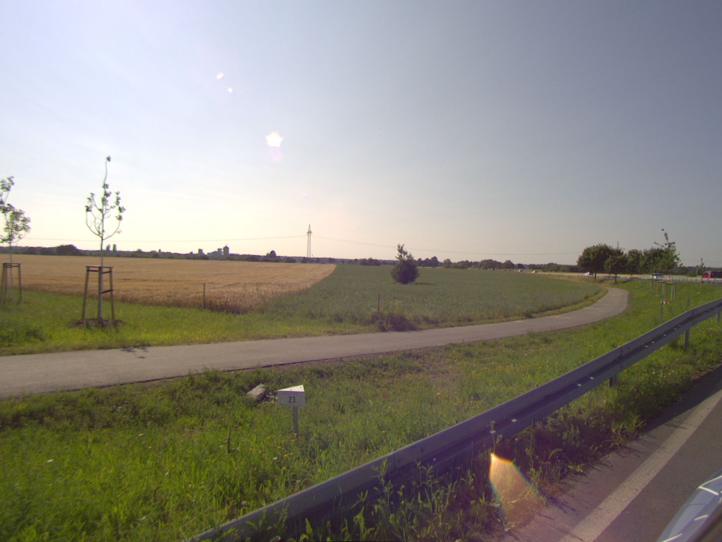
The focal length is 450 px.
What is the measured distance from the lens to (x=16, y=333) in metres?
10.0

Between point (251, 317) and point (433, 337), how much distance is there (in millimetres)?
7349

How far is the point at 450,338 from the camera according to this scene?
14.4m

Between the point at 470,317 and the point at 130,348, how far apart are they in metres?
16.2

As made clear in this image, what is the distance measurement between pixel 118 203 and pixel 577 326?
750 inches

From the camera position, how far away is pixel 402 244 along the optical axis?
7644 cm

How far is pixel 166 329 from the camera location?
1343 cm

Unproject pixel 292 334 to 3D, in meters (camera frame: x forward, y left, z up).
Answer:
(13.22, 2.01, -1.79)

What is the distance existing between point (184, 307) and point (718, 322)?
17.4 meters

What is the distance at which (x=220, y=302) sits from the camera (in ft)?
62.7

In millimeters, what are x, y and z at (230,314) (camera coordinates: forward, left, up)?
(17989, 5235, -1665)

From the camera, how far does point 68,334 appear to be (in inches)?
426

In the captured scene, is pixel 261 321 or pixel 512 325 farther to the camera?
pixel 512 325

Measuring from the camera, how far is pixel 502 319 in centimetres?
2308

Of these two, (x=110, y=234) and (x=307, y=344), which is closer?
(x=307, y=344)

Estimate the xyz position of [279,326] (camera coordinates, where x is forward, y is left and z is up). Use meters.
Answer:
(14.31, 2.61, -1.71)

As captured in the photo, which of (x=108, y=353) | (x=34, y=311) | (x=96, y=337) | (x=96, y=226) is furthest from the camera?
(x=34, y=311)

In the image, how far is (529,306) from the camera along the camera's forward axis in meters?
29.5

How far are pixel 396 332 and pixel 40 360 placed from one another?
10104 millimetres

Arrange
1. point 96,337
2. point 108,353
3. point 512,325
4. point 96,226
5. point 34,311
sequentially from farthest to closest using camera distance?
point 512,325 > point 34,311 > point 96,226 > point 96,337 > point 108,353

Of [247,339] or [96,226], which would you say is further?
[96,226]

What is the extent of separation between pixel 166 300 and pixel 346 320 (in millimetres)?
8987

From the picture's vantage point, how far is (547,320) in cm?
2400
